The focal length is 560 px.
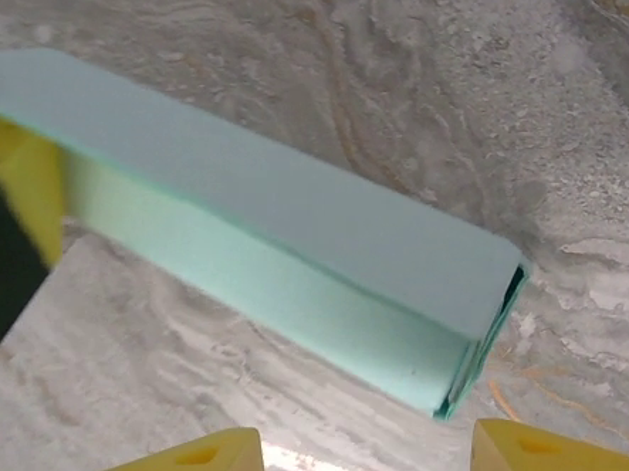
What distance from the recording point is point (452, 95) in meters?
0.23

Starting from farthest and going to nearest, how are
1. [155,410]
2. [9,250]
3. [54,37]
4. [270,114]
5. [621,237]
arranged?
[54,37], [155,410], [270,114], [621,237], [9,250]

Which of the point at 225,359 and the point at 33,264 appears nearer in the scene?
the point at 33,264

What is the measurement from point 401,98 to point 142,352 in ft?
0.57

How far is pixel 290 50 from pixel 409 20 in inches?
2.17

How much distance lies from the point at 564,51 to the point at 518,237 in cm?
7.5

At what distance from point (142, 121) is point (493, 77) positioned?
5.60 inches

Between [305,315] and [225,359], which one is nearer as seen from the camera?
[305,315]

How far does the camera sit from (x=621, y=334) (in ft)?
0.66

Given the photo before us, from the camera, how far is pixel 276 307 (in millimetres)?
132

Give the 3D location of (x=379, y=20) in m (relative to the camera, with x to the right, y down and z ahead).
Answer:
(0.028, -0.092, 0.236)

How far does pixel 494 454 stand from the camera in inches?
3.04

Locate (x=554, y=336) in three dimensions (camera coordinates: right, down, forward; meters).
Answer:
(0.094, 0.040, 0.209)

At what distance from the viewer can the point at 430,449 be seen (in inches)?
8.91

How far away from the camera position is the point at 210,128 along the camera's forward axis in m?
0.14

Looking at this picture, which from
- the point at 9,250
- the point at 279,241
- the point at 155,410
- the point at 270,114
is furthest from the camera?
the point at 155,410

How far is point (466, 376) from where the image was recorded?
11.8cm

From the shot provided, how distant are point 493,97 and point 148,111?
137mm

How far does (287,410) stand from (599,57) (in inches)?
7.73

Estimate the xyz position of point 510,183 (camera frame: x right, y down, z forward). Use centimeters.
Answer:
(7.8, -2.1, 21.6)

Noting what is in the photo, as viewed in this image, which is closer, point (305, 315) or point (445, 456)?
point (305, 315)

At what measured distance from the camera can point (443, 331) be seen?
0.11 metres

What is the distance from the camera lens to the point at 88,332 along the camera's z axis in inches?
11.48
